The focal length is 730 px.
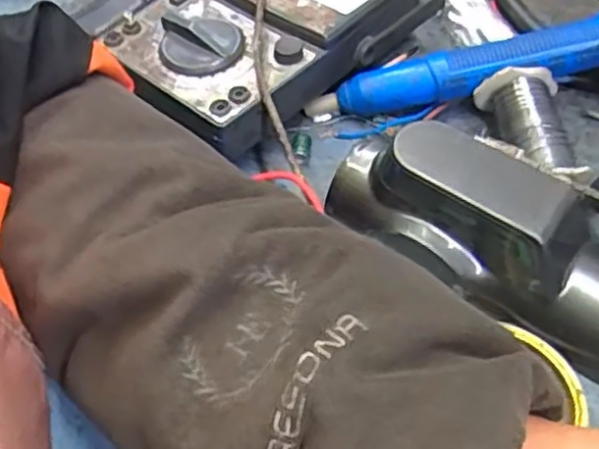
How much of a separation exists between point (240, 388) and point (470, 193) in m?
0.145

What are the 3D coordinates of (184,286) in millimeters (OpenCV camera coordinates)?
(-38, 20, 238)

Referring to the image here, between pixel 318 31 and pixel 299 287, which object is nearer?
pixel 299 287

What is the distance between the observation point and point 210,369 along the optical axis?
0.778 ft

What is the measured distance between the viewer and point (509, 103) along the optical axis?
1.273 ft

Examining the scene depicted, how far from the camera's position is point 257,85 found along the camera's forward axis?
14.57 inches

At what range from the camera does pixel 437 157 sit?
331 millimetres

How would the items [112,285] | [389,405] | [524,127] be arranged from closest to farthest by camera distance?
1. [389,405]
2. [112,285]
3. [524,127]

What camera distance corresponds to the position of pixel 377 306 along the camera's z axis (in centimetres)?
22.3

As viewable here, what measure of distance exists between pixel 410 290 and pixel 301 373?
44 millimetres

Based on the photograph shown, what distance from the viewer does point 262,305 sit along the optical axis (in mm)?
241

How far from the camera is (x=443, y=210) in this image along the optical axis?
0.328 meters

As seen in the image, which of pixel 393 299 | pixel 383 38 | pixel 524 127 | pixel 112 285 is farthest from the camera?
pixel 383 38

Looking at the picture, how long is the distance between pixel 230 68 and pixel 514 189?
0.521ft

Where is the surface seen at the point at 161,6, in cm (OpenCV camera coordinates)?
(-8.3, -13.1, 42.1)

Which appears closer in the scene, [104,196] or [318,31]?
[104,196]

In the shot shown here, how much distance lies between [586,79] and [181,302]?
296mm

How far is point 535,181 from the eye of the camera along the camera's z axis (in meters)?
0.327

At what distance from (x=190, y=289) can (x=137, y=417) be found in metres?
0.045

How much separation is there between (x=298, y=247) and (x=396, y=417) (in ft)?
0.226

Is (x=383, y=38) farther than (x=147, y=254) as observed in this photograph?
Yes

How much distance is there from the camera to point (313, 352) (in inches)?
8.42

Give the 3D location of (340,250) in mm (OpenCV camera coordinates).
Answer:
(13, 8, 245)
